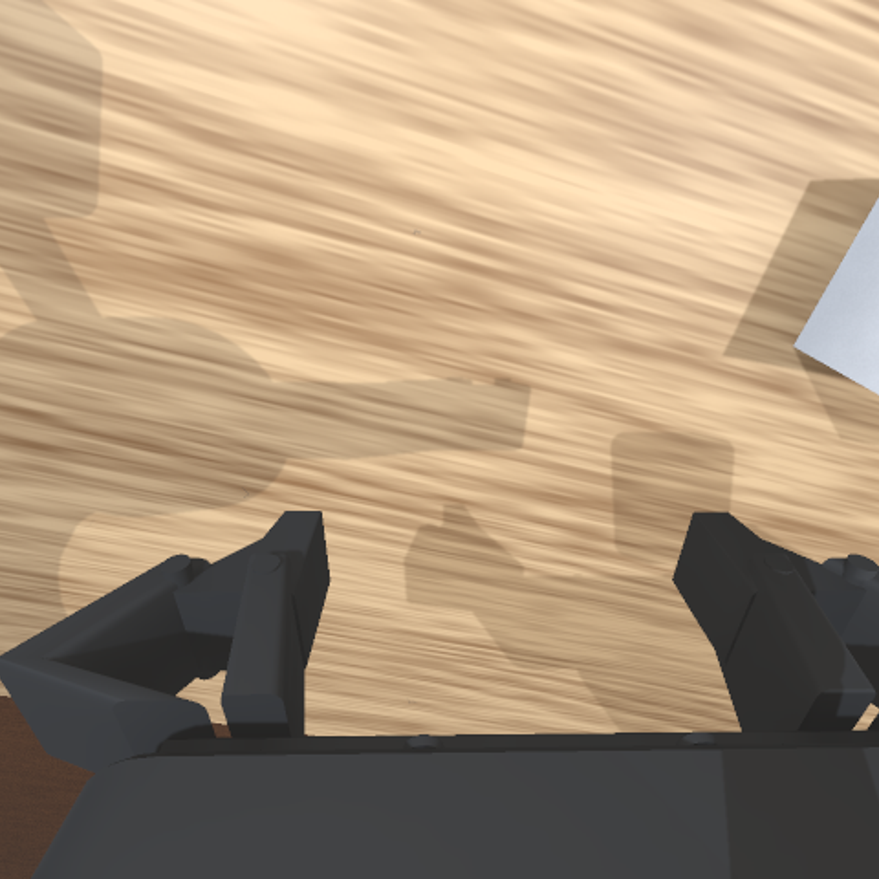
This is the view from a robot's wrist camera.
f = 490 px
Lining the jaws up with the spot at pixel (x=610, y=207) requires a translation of 3.7 cm to the right and 6.4 cm up.
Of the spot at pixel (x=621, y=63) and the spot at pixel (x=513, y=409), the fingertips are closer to the spot at pixel (x=513, y=409).
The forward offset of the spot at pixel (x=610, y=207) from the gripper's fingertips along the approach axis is 7.6 cm.
